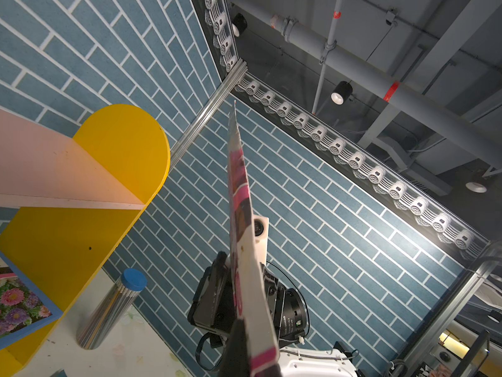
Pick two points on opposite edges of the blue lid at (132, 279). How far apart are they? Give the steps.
Real size ≈ 6.5 cm
Opposite edges: (122, 273), (145, 286)
Size in the image = √((145 - 122)² + (286 - 273)²) = 26 px
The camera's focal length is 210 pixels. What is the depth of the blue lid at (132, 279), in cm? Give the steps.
Depth = focal length × real size / size in the image = 210 × 6.5 / 26 = 52.5 cm
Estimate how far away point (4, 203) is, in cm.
18.7
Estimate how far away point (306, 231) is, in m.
0.743
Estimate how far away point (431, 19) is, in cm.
202.1
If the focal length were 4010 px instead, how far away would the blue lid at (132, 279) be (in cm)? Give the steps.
Depth = focal length × real size / size in the image = 4010 × 6.5 / 26 = 1002.5 cm
